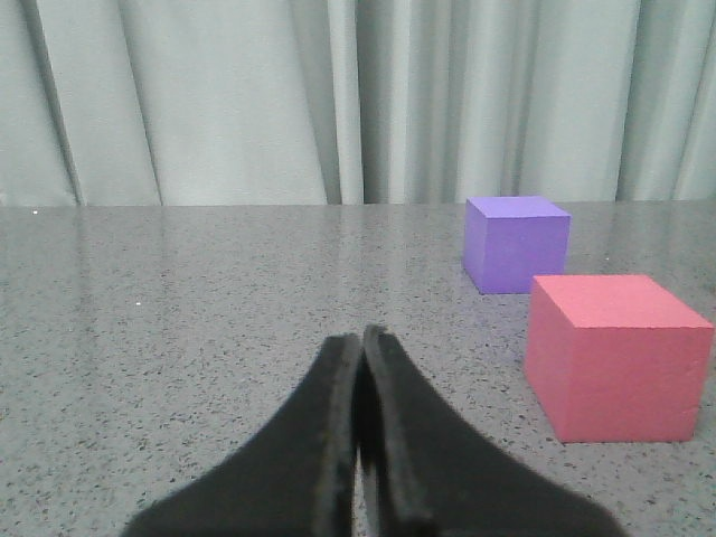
Input: Distance to the spot at pixel (655, 132) exceeds distance to the spot at pixel (647, 432) by how much?
[A] 40 centimetres
[B] 73 centimetres
Output: [A] 40 centimetres
Input: Depth to the spot at pixel (57, 110), please.
[A] 14 centimetres
[B] 30 centimetres
[C] 7 centimetres
[D] 62 centimetres
Output: [D] 62 centimetres
Input: In this photo, does the spot at pixel (347, 44) lie less than 35 centimetres from the point the shot was taken from?
[A] No
[B] Yes
Output: [A] No
Input: I'd like the distance from the camera to the spot at pixel (667, 81).
[A] 32 centimetres
[B] 63 centimetres
Output: [B] 63 centimetres
Input: Straight-line distance, the spot at pixel (647, 432) to the spot at pixel (57, 110)?
[A] 37 centimetres
[B] 64 centimetres
Output: [B] 64 centimetres
Input: What distance is the spot at pixel (91, 75) from the camera at?
[A] 59 centimetres
[B] 33 centimetres
Output: [A] 59 centimetres
